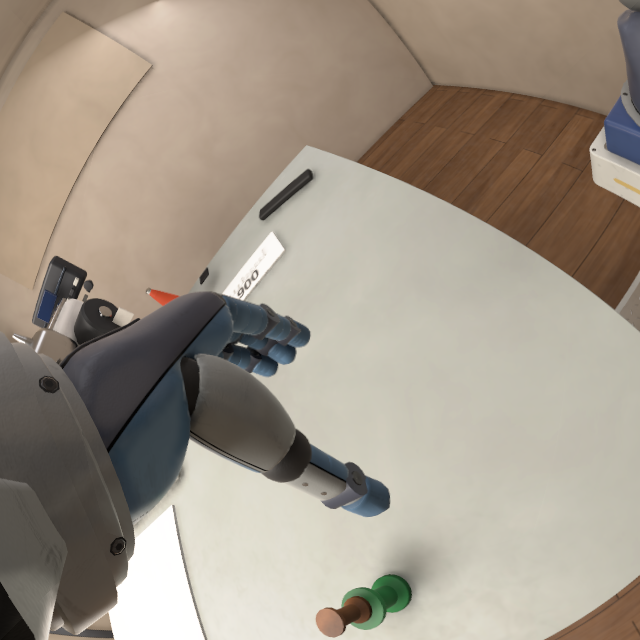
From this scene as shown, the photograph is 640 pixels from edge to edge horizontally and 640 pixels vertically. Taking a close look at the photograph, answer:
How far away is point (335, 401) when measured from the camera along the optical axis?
484mm

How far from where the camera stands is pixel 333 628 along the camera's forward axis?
20.3cm

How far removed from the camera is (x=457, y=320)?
1.304ft

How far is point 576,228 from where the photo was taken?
0.92 m

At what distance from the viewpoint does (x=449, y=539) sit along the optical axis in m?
0.28

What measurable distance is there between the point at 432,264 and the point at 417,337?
12.0 cm

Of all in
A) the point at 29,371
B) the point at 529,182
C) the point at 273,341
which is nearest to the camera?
the point at 29,371

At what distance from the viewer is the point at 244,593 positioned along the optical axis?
1.384 ft

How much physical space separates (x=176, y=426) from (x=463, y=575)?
1.238ft

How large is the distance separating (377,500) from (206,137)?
6.987 ft

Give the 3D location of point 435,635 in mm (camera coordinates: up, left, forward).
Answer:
(-376, -138, 221)

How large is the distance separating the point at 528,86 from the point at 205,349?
216.6 cm

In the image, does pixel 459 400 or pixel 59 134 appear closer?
pixel 459 400

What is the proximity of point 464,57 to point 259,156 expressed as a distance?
1555 millimetres

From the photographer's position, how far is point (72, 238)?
165.6 centimetres

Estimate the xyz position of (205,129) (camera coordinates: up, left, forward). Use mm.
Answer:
(1201, 722, 1644)

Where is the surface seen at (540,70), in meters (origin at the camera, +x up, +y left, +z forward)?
(1.340, -1.184, 1.008)

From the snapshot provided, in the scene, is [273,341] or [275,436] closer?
[275,436]

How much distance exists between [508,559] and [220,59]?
91.62 inches

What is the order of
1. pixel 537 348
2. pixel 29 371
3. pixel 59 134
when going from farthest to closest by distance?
pixel 59 134
pixel 537 348
pixel 29 371

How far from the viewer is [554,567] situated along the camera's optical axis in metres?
0.19

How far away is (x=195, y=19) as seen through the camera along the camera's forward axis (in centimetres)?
115.6
